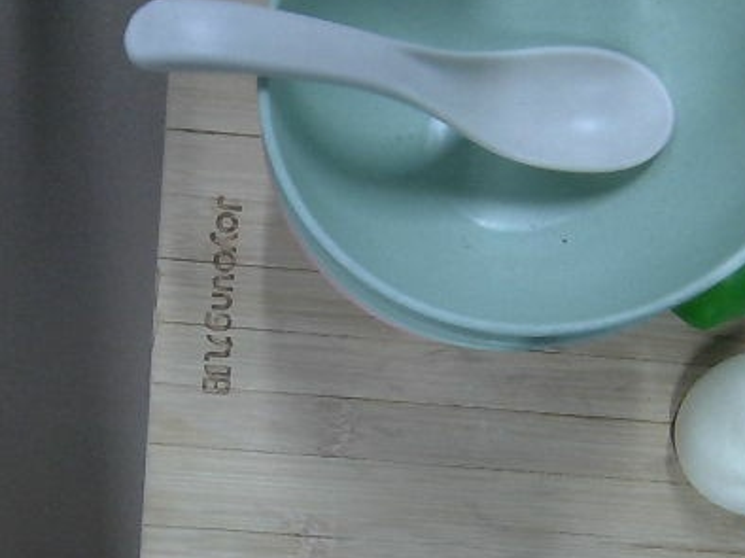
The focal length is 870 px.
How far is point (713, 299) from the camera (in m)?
0.281
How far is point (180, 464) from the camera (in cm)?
32.2
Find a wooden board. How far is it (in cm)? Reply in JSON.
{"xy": [386, 477], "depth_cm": 32.4}
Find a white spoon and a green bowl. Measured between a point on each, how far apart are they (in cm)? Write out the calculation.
White spoon: at (554, 108), depth ≈ 24.4 cm
Green bowl: at (469, 246), depth ≈ 25.4 cm
Difference in the image plane ≈ 4.3 cm
Depth difference = 25.4 − 24.4 = 1.0 cm
Straight-line distance = √(difference in the image plane² + depth difference²) = √(4.3² + 1.0²) = 4.4 cm
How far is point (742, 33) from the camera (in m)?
0.226
